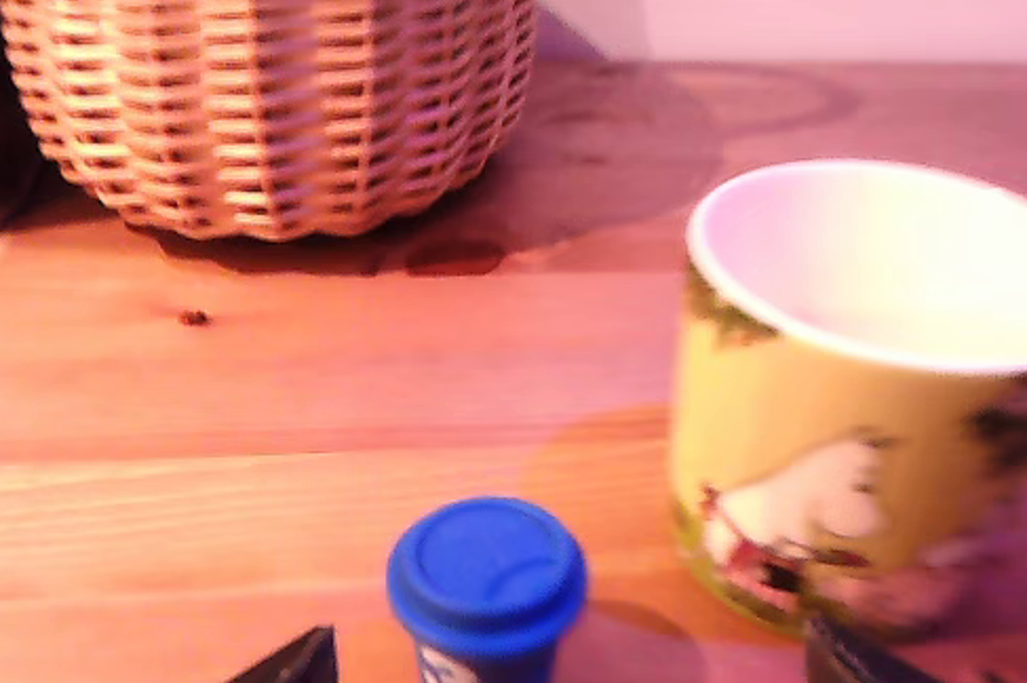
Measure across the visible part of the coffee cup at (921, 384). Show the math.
Actual span: about 10.1 cm
Endpoints: (902, 633), (938, 171)
Span in pixels = sqrt((938 - 902)^2 + (633 - 171)^2) = 463 px
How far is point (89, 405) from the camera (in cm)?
26.6
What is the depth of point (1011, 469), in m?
0.174
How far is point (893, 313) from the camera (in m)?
0.221
